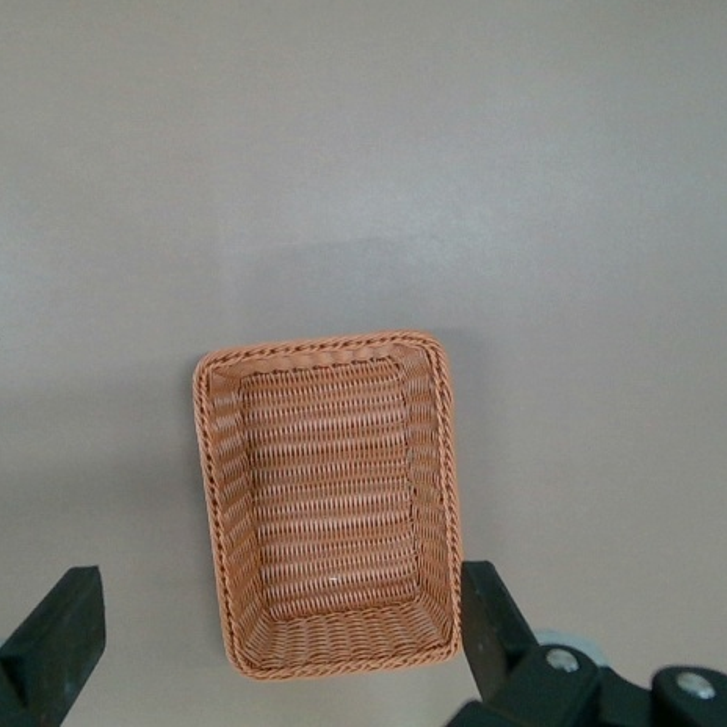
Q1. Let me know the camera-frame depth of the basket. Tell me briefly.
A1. 632 mm from the camera.

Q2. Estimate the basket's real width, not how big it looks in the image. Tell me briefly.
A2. Around 237 mm, I'd say.

